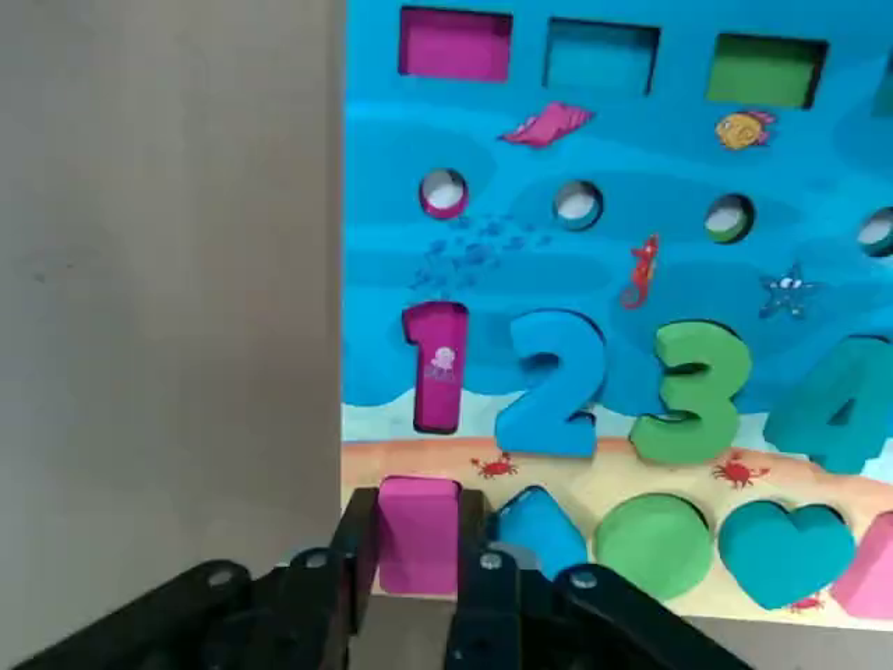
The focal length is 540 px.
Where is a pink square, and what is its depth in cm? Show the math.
Position in the image: (419, 538)
Opposite edges: (415, 595), (419, 477)
Span in the image = √((419 - 415)² + (595 - 477)²) = 118 px
Physical span ≈ 3.2 cm
Distance from the camera = focal length · physical span / span in the image = 540 · 3.2 / 118 = 14.6 cm
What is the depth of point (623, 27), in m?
0.11
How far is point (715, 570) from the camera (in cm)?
15.6
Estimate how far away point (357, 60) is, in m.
0.11
